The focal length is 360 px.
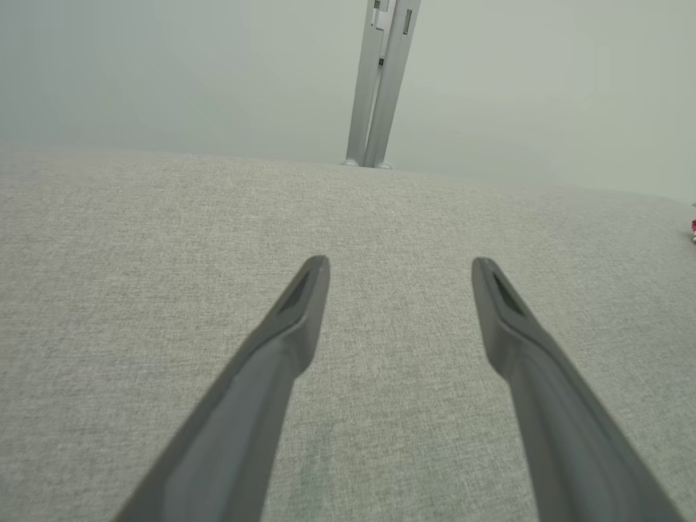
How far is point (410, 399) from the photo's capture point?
17.0cm

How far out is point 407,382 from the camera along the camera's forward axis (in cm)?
17.6

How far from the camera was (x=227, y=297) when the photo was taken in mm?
203

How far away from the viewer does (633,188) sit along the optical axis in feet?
2.68

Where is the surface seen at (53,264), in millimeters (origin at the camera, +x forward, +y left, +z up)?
(207, 161, -2)

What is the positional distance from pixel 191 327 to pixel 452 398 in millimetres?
135

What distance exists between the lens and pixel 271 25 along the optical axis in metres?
0.52

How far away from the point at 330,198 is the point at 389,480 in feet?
0.71

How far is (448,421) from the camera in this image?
0.538ft

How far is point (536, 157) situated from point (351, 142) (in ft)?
1.35

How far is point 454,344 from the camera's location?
0.20m

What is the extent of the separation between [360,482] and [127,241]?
0.19 m

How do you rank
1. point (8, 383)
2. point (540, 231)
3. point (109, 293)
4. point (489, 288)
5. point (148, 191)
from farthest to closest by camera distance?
1. point (540, 231)
2. point (148, 191)
3. point (109, 293)
4. point (8, 383)
5. point (489, 288)

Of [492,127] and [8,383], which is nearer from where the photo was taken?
[8,383]

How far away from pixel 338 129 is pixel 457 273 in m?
0.47

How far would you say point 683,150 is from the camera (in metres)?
0.76

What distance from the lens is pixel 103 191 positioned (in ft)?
0.88

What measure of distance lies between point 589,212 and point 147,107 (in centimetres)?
65.2

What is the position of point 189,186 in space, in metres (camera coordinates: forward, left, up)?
(0.287, 0.122, 0.058)

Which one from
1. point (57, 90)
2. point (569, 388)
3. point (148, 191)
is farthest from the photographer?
point (57, 90)

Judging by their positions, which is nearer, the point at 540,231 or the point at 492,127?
the point at 540,231

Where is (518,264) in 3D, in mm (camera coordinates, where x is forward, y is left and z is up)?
(262, -133, -3)

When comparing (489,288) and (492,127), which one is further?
(492,127)
